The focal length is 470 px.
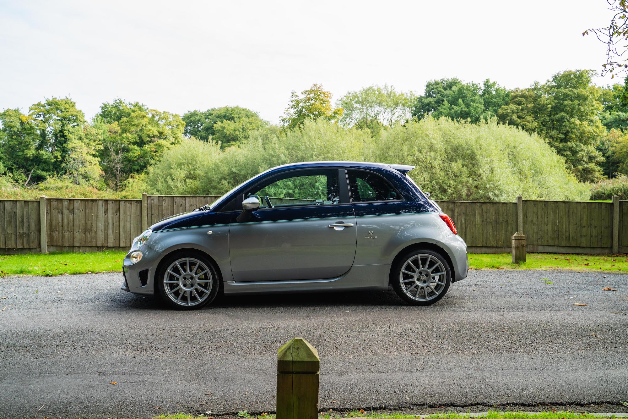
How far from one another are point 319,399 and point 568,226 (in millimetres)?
13619

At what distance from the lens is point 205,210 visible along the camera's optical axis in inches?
256

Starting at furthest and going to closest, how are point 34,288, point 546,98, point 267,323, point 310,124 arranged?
point 546,98 → point 310,124 → point 34,288 → point 267,323

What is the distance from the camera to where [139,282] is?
6297 millimetres

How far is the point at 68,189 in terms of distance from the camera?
32.9 m

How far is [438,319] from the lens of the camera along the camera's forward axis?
229 inches

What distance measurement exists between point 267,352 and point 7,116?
51.5 metres

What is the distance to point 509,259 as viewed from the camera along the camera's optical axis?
12703 mm

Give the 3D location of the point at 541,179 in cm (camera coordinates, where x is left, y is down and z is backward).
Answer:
(-1063, -140, -2195)

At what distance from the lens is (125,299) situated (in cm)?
714

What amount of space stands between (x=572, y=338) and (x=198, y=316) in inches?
172

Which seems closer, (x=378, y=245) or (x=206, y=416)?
(x=206, y=416)

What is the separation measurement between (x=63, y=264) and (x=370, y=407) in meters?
9.82

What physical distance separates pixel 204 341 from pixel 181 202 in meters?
9.38

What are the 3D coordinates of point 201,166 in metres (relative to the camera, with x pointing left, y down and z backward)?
(7.05, -2.70, -29.41)

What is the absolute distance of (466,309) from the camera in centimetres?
638

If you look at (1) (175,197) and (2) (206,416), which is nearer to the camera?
(2) (206,416)

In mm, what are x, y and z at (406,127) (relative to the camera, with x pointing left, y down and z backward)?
(-4780, -4267, -24344)

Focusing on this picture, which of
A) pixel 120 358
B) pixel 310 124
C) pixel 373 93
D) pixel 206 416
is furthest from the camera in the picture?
pixel 373 93

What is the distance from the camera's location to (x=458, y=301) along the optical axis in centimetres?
690

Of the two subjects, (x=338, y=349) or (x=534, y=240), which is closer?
(x=338, y=349)

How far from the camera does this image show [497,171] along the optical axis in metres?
20.4

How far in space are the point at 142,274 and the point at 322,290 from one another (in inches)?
95.4
